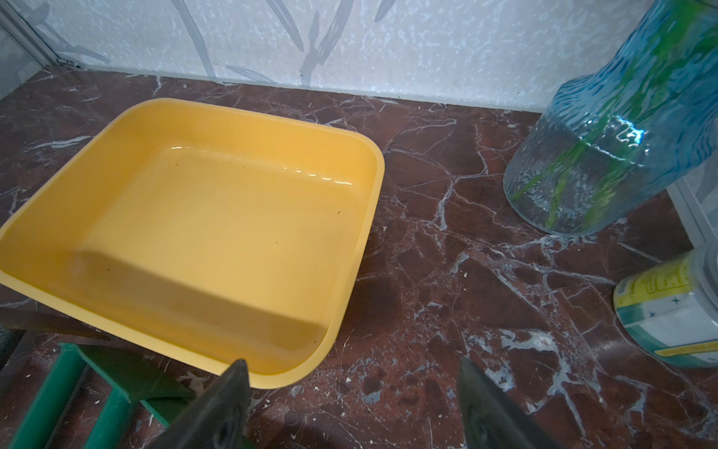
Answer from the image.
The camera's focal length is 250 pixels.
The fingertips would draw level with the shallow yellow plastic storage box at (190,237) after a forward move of 0.211 metres.
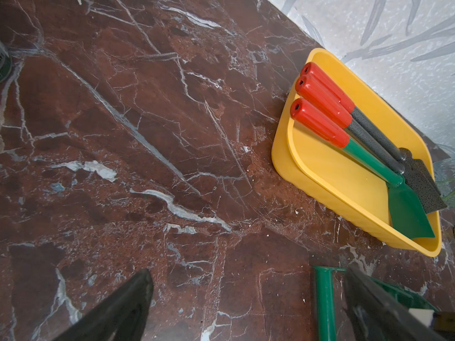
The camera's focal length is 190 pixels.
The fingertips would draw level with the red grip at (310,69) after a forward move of 0.233 metres.
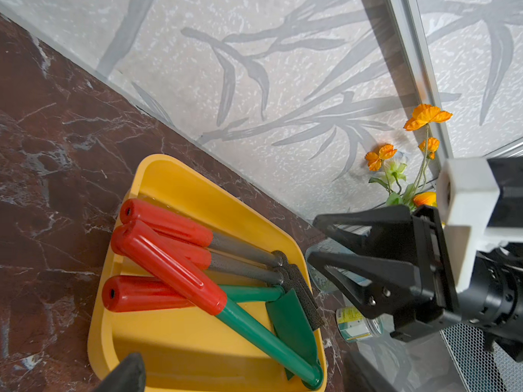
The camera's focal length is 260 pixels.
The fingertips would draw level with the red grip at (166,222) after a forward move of 0.163 metres.
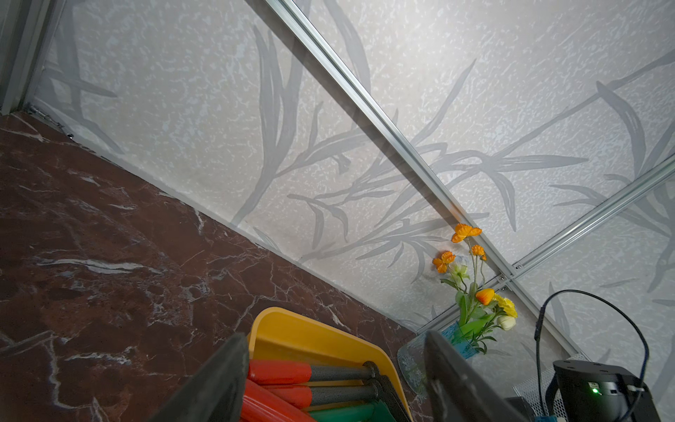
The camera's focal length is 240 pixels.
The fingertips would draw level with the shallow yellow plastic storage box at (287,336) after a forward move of 0.217 metres.
